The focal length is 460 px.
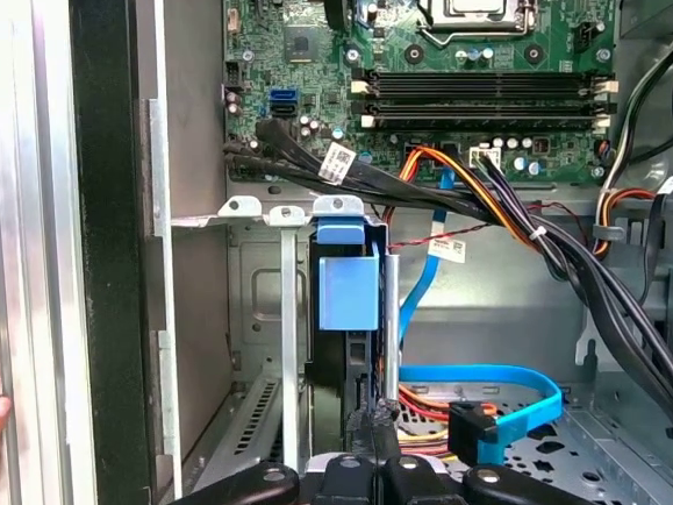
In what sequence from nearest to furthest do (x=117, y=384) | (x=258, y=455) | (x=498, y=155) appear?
(x=117, y=384), (x=258, y=455), (x=498, y=155)

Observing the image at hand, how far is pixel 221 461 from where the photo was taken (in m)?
0.213

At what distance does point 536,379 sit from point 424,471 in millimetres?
101

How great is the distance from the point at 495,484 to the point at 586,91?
0.260 metres

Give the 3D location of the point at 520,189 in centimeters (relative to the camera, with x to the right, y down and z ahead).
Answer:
(12.1, -4.2, 30.0)

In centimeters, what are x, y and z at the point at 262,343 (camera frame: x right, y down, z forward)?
(-5.2, 6.4, 32.3)

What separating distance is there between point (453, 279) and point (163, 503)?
0.224 metres

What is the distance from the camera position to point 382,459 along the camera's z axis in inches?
4.76

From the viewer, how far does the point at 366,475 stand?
0.103 meters

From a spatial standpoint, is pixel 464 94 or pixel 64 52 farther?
pixel 64 52

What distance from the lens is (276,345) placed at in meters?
0.323

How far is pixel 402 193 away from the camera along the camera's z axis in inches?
9.13

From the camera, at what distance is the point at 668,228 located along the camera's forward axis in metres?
0.232

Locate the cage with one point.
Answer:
(273, 315)

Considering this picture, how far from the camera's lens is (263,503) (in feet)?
0.300

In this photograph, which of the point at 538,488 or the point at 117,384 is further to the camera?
the point at 117,384

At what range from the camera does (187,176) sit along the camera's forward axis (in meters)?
0.234
